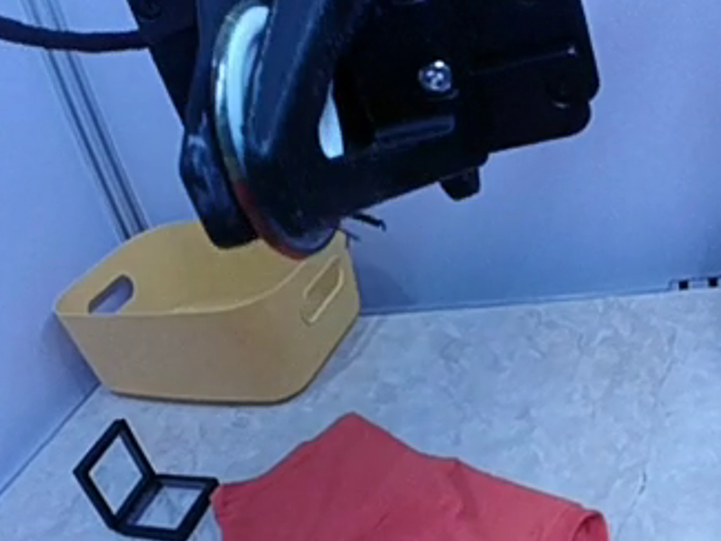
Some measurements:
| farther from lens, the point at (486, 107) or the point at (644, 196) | The point at (644, 196) |
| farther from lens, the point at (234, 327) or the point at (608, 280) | The point at (608, 280) |
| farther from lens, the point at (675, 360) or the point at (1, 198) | The point at (1, 198) |
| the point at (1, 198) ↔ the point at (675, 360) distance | 692 millimetres |
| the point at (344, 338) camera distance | 803 millimetres |
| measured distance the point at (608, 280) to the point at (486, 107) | 678 millimetres |
